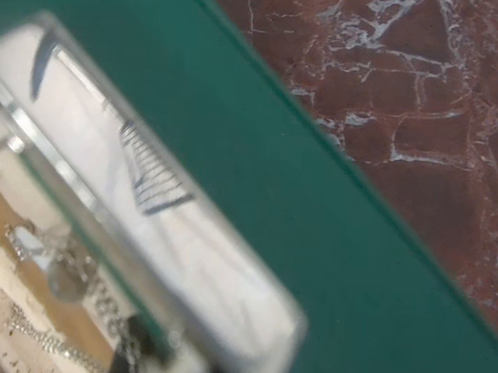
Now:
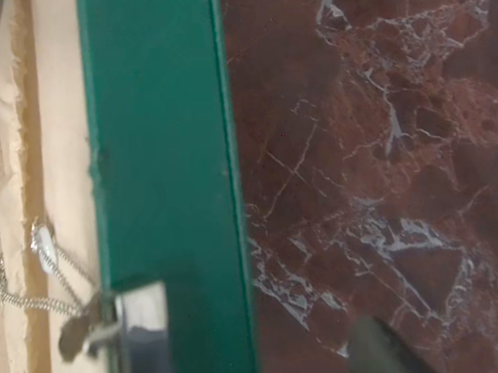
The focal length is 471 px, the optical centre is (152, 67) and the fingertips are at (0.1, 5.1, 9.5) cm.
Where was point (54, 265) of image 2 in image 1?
[51, 254]
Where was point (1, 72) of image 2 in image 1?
out of view
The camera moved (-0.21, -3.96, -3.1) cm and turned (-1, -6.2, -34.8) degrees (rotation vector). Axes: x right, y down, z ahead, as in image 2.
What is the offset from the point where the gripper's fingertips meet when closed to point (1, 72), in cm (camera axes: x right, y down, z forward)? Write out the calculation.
In image 1: out of view, so can't triangulate
Depth by eye ≈ 19.6 cm
Right of the camera = (x − centre x) × depth ÷ focal length = (1 − 152) × 19.6 ÷ 471 = -6.3 cm
Down from the camera = (y − centre y) × depth ÷ focal length = (72 − 67) × 19.6 ÷ 471 = 0.2 cm
Offset = (right, down, depth) − fingertips = (-6.3, 0.2, 19.6) − (0.1, 5.1, 9.5) = (-6.4, -4.9, 10.1) cm
Would closing now pinch that exact spot? no
